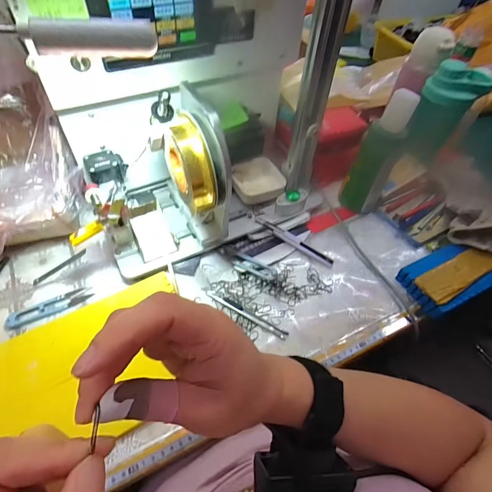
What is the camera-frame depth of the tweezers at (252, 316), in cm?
44.0
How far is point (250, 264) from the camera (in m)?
0.473
